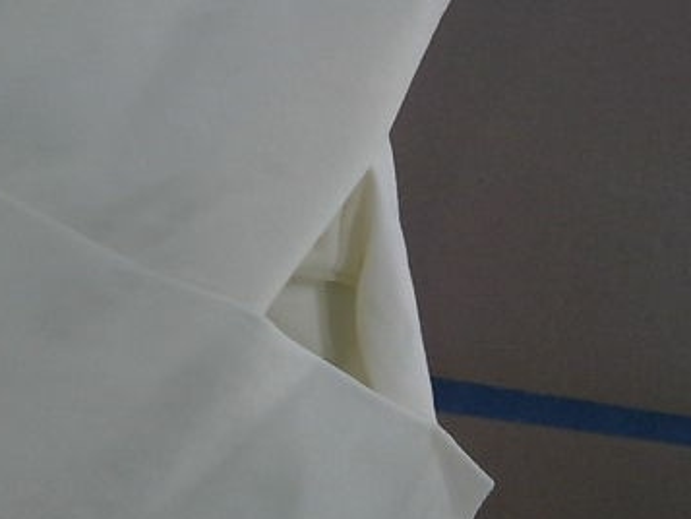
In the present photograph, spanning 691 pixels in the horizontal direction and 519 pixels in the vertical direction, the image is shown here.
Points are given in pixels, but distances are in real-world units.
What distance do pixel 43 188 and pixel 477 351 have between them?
0.128 meters

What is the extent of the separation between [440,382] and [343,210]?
62 millimetres

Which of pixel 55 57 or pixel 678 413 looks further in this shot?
pixel 678 413

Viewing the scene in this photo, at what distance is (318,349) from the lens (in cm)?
23.3

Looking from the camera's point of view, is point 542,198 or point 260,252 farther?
point 542,198

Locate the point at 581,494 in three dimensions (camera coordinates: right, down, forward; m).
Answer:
(0.073, 0.073, 0.274)

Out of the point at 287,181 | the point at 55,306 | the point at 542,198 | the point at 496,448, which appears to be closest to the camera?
the point at 55,306

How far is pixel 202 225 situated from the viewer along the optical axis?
0.222 metres

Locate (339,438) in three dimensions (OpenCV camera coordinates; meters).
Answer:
(-0.001, 0.045, 0.226)

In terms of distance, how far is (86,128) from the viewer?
8.81 inches

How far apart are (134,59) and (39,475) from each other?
10.3 centimetres

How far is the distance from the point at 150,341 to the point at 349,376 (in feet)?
0.166

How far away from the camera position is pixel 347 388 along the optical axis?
0.750 feet

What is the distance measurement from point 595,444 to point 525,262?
6.2cm

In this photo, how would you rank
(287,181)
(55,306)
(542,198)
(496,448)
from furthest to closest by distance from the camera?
1. (542,198)
2. (496,448)
3. (287,181)
4. (55,306)

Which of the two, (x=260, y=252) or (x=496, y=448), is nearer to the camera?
(x=260, y=252)

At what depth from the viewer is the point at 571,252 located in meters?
0.292

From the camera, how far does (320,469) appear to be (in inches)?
8.79

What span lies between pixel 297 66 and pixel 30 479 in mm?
118

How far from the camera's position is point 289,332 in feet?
0.757

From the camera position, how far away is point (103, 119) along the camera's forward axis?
0.226 m

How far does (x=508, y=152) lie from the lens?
28.8 centimetres

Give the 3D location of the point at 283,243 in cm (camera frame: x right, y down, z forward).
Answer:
(-1.5, -0.4, 22.3)
